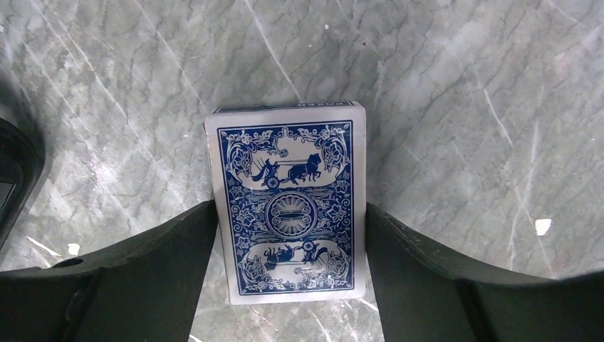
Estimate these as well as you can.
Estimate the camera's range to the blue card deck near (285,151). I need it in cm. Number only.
12.7

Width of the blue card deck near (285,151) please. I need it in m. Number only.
0.063

